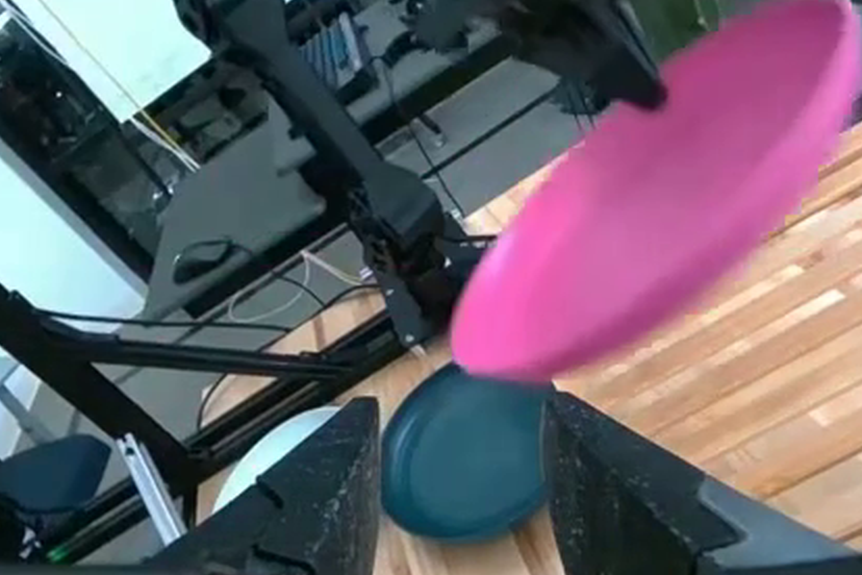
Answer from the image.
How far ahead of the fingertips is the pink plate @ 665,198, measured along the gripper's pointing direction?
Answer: Approx. 196 millimetres.
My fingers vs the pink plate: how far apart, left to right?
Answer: 105 millimetres right.
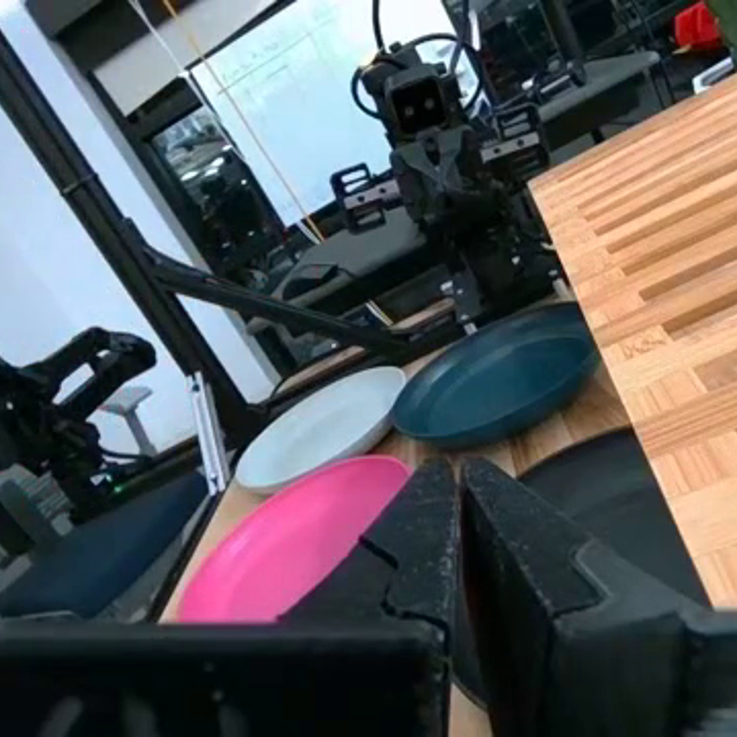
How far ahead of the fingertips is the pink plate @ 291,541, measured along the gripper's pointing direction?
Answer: Approx. 351 millimetres.
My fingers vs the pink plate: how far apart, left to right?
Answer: 93 millimetres left.
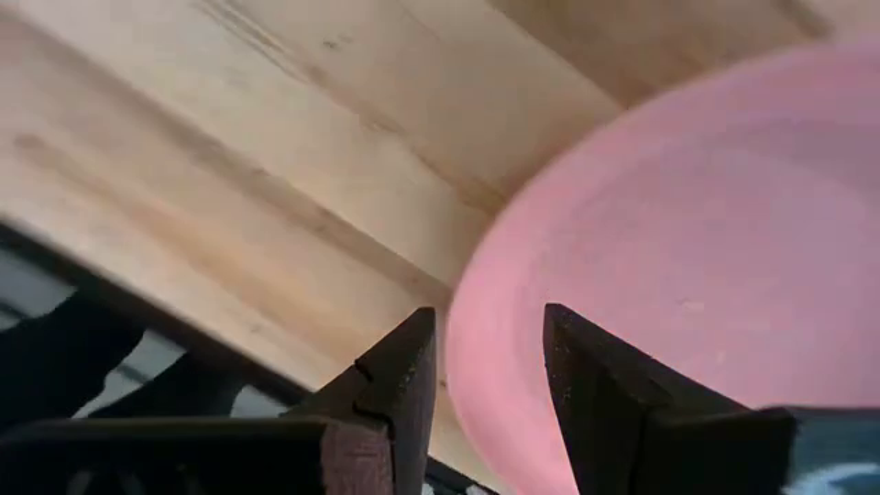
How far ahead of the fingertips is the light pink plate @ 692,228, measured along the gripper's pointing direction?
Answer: Approx. 39 millimetres.
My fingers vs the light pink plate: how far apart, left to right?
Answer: 67 millimetres right.
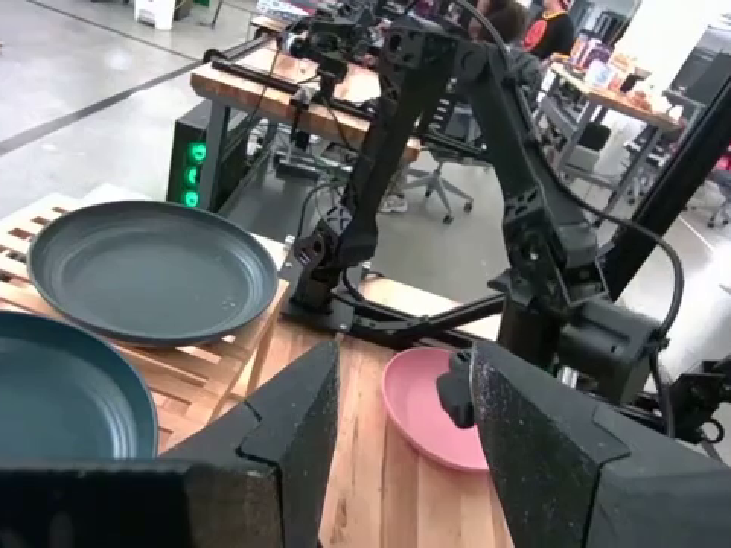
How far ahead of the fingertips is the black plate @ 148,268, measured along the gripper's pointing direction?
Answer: Approx. 308 millimetres.
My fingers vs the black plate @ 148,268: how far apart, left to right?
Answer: 202 millimetres left.
